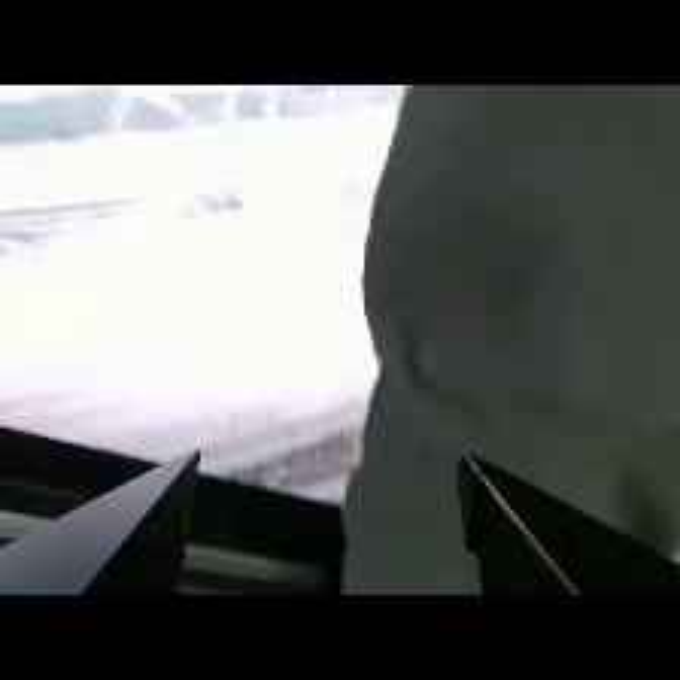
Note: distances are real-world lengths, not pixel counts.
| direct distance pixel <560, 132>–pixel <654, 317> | 4 inches |
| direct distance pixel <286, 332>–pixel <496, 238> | 4 inches |
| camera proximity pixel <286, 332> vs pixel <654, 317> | Pixel <286, 332> |
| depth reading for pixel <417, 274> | 12 inches |
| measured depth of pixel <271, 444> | 12 inches |
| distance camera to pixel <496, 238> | 12 inches |
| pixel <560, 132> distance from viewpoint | 11 inches |
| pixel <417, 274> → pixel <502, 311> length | 2 inches |
